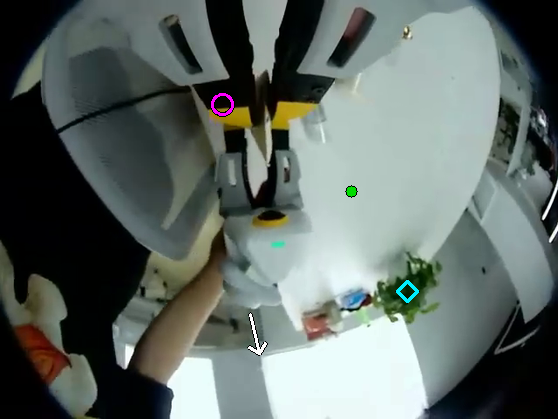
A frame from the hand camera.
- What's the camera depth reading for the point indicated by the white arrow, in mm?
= 1678
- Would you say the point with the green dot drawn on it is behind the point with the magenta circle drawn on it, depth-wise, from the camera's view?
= yes
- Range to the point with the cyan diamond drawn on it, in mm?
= 597
